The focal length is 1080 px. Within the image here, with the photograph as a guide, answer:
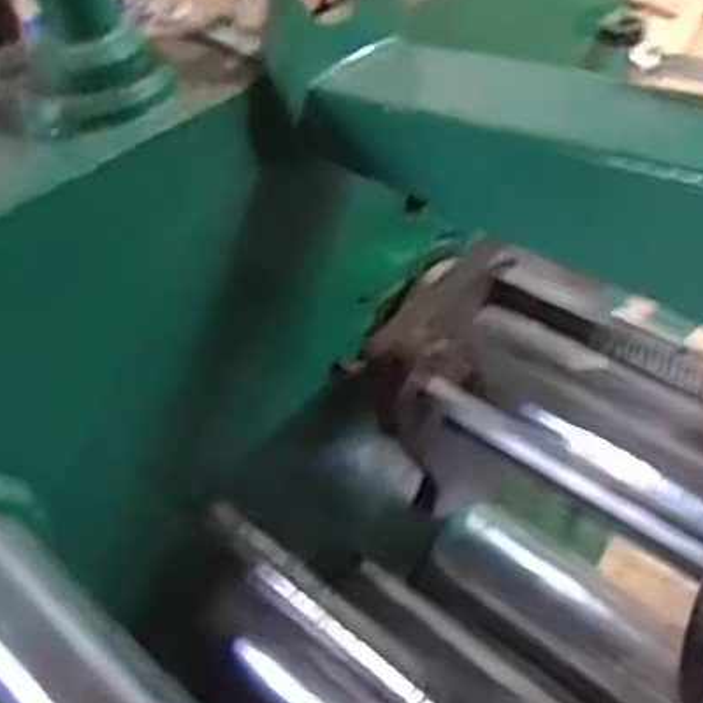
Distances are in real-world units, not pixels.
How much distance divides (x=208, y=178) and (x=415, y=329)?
230 mm

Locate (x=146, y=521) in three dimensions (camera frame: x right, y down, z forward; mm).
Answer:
(-200, 164, 1050)

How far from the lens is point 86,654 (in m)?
0.660

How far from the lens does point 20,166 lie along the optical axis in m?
0.807

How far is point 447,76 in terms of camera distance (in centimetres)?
95.6

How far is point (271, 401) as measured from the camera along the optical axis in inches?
42.56

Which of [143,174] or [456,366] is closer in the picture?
[143,174]

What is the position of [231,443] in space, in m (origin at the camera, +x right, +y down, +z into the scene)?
(-0.120, 0.090, 1.065)

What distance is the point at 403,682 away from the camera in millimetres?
867

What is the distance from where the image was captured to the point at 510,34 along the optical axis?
41.96 inches

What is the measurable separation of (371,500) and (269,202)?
1.428 feet

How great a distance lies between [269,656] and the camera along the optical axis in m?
1.024

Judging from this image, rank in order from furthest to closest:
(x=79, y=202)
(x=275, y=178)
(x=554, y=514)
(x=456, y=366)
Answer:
(x=554, y=514) > (x=456, y=366) > (x=275, y=178) > (x=79, y=202)

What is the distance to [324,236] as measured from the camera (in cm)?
96.0

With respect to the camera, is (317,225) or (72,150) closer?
(72,150)

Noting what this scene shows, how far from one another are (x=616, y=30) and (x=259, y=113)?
0.511 meters

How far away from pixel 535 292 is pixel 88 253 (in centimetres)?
44.7

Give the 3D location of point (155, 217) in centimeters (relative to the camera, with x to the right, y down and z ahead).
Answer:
(-15.4, -10.6, 84.0)

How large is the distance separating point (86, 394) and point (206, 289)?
13.2 centimetres

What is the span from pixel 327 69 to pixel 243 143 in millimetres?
91

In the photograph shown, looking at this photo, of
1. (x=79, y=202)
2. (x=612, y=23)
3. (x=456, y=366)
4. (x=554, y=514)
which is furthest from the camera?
(x=554, y=514)

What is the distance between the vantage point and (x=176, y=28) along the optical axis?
0.954 meters

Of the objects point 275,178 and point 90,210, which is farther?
point 275,178
